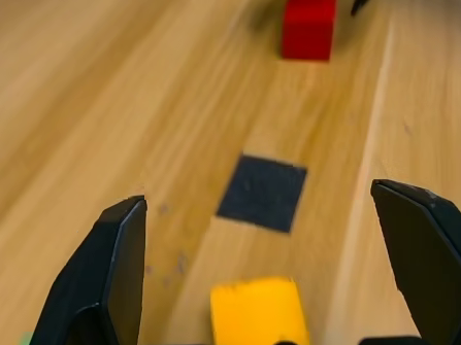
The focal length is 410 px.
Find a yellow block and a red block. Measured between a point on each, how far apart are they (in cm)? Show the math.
Yellow block: pixel (259, 315), depth ≈ 18.1 cm
Red block: pixel (309, 25), depth ≈ 32.5 cm
Difference across the image ≈ 19.5 cm
Depth difference = 32.5 - 18.1 = 14.4 cm
Straight-line distance = √(difference across the image² + depth difference²) = √(19.5² + 14.4²) = 24.2 cm
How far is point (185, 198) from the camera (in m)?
0.28
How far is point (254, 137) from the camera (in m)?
0.30
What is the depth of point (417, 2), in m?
0.38
